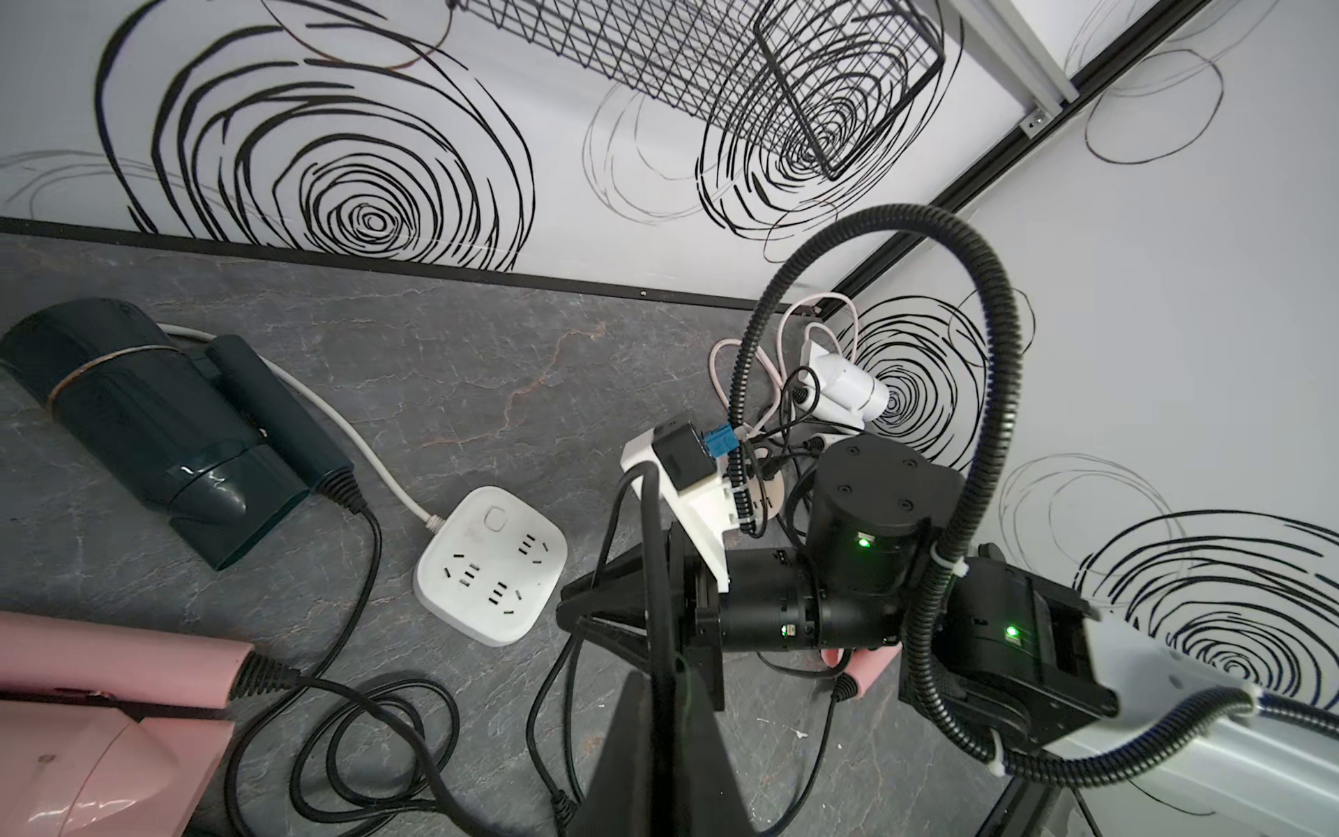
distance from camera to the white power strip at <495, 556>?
~36.9 cm
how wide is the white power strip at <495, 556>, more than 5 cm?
yes
